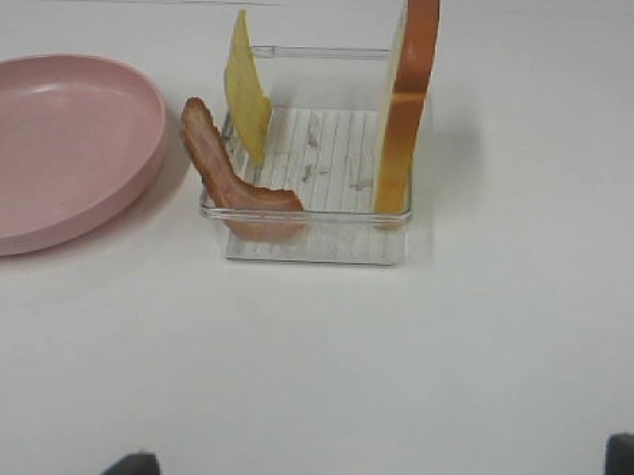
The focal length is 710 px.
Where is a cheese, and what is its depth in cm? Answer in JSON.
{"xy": [248, 103], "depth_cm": 52.5}
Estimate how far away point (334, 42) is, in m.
0.645
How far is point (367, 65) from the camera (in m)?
0.559
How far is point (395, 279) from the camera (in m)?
0.467
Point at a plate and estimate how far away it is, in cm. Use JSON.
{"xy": [37, 148], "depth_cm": 54.3}
